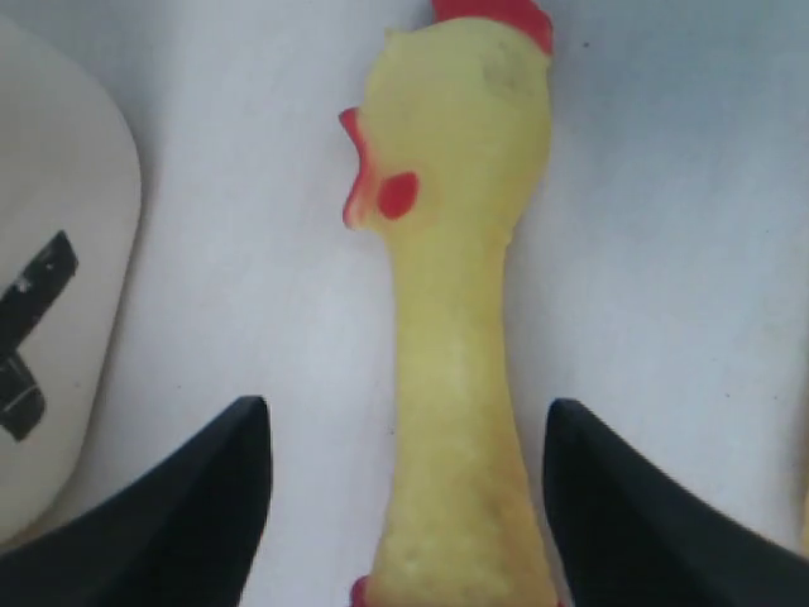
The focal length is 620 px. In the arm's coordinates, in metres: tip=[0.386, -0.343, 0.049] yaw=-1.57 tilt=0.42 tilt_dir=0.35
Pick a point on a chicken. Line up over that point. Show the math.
Chicken: at (448, 129)
Going straight down, the gripper lands at: (419, 426)
Offset right in the image ~ 0.006 m
Offset up in the image ~ 0.066 m
Image right, in the arm's axes = (cos(yaw), sin(yaw)) = (cos(-1.57), sin(-1.57)) = (0.001, -1.000)
Image up, in the arm's axes = (-sin(yaw), cos(yaw)) = (1.000, 0.001)
Move = offset right * image right + offset up * image up = 0.006 * (0.001, -1.000) + 0.066 * (1.000, 0.001) = (0.066, -0.006) m
Goal = tip + move = (0.386, -0.343) + (0.066, -0.006) = (0.452, -0.349) m
Distance to move = sqrt(0.066**2 + (-0.006)**2) = 0.066 m
Lined up before the move (within 0.02 m)? 0.066 >= 0.02, so no
